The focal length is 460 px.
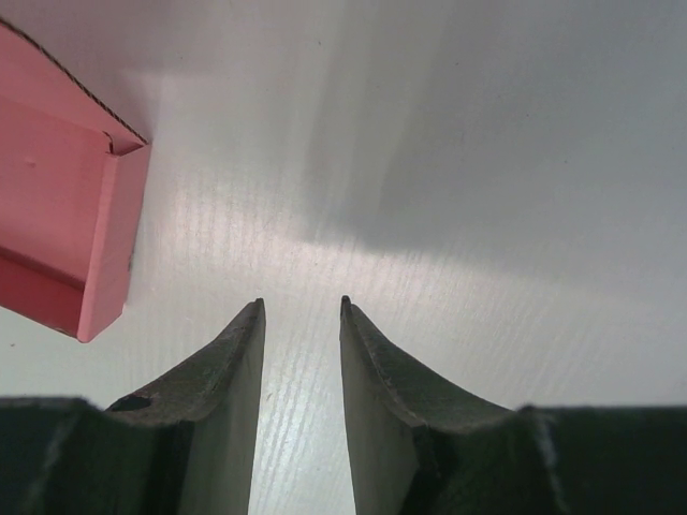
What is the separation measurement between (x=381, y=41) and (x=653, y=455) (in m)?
0.133

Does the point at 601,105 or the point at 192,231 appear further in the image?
the point at 192,231

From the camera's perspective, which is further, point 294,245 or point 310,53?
point 294,245

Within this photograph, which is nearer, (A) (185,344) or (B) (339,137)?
(B) (339,137)

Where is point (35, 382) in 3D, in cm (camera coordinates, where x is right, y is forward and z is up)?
(-16.3, 23.1, -6.6)

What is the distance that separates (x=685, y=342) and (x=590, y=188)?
6.8cm

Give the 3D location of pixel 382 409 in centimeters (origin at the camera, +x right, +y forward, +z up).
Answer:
(0.6, 7.1, -2.3)

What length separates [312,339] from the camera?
19.1 centimetres

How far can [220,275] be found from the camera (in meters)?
0.184

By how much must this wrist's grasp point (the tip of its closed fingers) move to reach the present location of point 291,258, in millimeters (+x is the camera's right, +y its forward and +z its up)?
(-7, 28, 17)

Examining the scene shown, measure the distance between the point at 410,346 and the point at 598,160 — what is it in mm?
91

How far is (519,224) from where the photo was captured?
15.9 cm

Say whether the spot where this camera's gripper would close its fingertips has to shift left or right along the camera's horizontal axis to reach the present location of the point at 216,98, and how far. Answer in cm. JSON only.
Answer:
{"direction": "left", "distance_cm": 3.0}

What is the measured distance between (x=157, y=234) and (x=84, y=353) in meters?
0.085

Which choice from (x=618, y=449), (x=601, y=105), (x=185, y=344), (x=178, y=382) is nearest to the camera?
(x=618, y=449)

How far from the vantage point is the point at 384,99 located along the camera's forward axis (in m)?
0.147

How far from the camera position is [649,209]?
0.151m

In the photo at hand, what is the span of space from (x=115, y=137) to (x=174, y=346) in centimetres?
9.5

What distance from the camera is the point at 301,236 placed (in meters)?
0.172

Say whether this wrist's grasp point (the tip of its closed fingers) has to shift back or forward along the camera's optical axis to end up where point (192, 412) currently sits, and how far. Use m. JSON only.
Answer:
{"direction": "back", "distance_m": 0.085}

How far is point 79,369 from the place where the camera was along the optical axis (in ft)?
0.726

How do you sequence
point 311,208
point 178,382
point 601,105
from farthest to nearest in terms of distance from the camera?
point 311,208
point 601,105
point 178,382

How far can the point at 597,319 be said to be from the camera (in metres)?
0.170

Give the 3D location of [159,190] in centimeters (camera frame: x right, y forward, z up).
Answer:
(-7.1, 17.2, 2.6)

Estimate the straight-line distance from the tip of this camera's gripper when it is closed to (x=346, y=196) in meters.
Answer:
0.043

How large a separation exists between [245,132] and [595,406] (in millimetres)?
167

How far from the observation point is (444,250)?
6.55 inches
